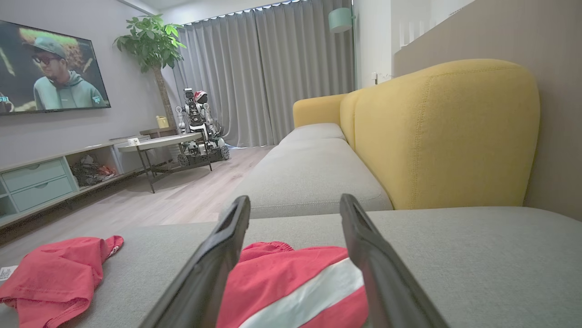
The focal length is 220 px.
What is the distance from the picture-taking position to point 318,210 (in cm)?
65.6

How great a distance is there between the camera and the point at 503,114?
463 mm

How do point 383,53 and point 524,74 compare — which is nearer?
point 524,74

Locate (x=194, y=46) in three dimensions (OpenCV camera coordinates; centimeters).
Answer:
(-140.8, -168.9, 327.1)

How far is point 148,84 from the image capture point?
9.404ft

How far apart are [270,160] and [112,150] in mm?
1840

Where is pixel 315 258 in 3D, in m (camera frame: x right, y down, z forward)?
(0.029, 0.111, 0.261)

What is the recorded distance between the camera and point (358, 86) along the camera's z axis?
2.91 metres

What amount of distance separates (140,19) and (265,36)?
1.61 m

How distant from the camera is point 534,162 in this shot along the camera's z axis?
0.48 m

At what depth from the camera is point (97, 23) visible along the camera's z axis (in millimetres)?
2278

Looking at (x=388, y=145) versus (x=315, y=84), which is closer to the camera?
(x=388, y=145)

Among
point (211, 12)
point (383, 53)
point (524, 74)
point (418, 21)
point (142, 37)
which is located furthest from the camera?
point (211, 12)

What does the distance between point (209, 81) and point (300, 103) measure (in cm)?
164.7

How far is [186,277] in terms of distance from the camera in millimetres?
64

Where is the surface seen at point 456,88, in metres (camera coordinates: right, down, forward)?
(0.358, -0.159, 0.479)

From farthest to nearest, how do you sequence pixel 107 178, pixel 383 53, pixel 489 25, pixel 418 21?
pixel 107 178 → pixel 383 53 → pixel 418 21 → pixel 489 25

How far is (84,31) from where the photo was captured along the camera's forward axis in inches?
84.27

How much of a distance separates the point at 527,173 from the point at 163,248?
0.80 m

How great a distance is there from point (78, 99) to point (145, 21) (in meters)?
1.26

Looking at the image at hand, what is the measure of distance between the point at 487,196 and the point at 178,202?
1753 mm

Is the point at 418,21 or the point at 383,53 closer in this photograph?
the point at 418,21

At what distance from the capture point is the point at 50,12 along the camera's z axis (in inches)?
73.20
